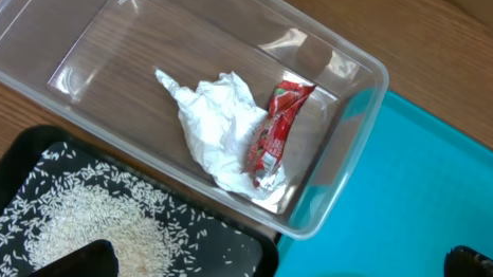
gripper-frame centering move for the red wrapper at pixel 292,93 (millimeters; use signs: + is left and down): -10, 54
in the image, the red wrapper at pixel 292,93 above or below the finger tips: above
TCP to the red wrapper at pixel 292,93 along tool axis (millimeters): 304
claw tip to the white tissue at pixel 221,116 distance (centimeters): 26
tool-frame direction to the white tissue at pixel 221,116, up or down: down
